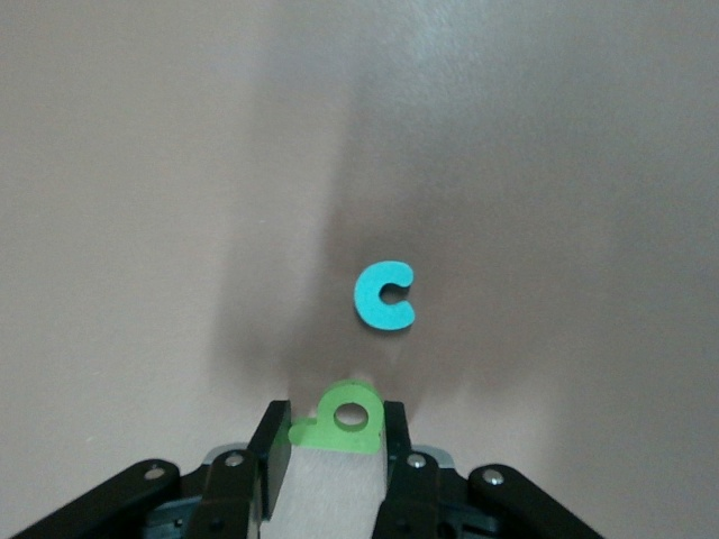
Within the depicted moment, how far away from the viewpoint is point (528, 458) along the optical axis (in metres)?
0.164

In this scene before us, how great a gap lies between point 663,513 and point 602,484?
24mm

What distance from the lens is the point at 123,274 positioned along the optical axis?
171 mm

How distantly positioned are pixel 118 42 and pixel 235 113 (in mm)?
54

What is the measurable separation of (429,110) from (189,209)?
9.8 cm

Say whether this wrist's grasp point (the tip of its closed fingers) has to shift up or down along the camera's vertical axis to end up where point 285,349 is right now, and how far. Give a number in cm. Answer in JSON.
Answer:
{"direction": "up", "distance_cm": 3.3}

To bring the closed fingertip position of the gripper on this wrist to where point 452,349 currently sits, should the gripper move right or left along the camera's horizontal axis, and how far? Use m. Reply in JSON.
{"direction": "right", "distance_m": 0.044}

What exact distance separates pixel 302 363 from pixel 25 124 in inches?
5.68

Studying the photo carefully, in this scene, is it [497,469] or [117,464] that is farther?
[117,464]

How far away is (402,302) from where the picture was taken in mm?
159

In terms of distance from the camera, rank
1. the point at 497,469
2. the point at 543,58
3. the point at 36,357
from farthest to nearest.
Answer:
the point at 36,357 > the point at 543,58 > the point at 497,469

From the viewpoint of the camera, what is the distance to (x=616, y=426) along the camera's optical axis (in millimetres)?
160

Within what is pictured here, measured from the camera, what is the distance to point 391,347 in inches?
6.49

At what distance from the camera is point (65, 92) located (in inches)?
6.63

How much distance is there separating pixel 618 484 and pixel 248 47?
0.215m

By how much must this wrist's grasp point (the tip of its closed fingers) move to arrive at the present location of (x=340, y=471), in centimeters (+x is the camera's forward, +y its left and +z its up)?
(0.5, -0.2, -1.5)

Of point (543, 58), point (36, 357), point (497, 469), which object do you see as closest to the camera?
point (497, 469)

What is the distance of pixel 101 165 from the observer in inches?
6.65

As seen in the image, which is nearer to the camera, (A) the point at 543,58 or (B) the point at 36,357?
(A) the point at 543,58

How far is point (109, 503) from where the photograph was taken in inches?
4.01

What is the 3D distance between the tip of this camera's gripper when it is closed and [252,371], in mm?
41

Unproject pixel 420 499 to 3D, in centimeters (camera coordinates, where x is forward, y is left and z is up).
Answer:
(9.9, -1.3, -5.1)

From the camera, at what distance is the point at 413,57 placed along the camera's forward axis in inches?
6.23

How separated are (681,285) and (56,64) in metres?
0.250

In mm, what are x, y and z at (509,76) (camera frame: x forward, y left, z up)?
(156, -53, 71)

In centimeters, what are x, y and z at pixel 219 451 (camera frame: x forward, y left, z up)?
(16.6, 5.5, -6.8)
